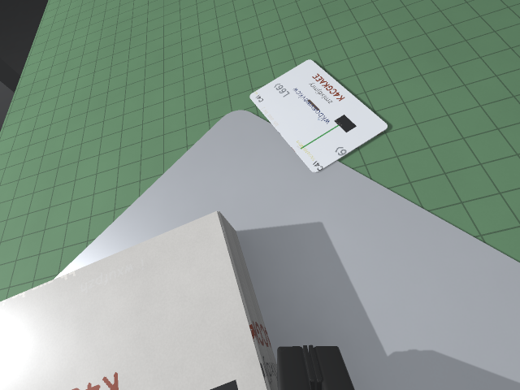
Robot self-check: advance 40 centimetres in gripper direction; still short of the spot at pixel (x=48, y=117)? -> no
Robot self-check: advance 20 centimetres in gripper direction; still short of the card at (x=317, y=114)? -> no
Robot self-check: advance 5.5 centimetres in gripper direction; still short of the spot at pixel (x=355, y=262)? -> no
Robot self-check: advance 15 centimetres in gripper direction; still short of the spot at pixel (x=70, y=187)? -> no
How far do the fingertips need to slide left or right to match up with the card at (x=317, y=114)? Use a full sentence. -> Measured sideways from the fingers, the position of the card at (x=317, y=114) is 18 millimetres right.
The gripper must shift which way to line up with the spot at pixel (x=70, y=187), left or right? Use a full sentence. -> Horizontally, the spot at pixel (x=70, y=187) is offset from the gripper to the left.
